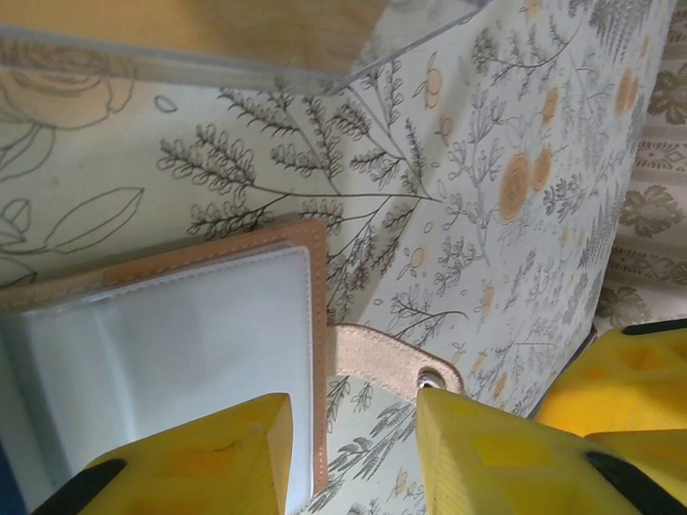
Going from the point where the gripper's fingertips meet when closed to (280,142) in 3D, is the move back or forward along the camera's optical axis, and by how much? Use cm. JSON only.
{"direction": "forward", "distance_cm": 1.8}

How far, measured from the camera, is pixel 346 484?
0.187m

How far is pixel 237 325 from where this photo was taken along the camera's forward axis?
0.342 feet

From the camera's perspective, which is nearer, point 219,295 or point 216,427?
point 216,427

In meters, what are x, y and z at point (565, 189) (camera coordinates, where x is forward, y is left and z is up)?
(0.312, -0.164, 0.052)

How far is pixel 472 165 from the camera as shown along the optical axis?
0.637 ft

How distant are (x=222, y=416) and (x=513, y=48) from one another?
0.200 metres

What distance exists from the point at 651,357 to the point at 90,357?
130mm

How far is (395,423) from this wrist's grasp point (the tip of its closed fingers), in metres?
0.124

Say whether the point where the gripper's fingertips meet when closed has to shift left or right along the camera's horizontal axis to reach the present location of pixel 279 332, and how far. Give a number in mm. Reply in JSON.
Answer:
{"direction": "left", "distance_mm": 20}

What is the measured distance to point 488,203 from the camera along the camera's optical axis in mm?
219

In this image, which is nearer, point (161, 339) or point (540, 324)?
point (161, 339)

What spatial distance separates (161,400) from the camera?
93mm

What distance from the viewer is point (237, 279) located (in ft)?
0.331

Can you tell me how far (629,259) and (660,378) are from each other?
1.769 feet

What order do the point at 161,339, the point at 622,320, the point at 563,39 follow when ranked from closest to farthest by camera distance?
the point at 161,339 → the point at 563,39 → the point at 622,320

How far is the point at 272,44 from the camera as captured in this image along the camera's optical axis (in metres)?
0.099

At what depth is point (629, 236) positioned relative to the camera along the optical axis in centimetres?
53.8

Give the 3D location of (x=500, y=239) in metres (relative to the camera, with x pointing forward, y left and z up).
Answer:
(0.243, -0.090, 0.011)

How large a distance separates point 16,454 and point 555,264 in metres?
0.362

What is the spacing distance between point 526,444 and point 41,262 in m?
0.092

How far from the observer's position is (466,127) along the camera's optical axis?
18.1 cm

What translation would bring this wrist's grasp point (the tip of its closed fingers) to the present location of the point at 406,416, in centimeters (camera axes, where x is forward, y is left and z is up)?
(-1.3, -1.0, 0.4)

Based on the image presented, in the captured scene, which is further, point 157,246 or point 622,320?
point 622,320

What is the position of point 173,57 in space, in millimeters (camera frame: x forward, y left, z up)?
(86, 36, 42)

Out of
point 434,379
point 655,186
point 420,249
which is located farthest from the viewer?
point 655,186
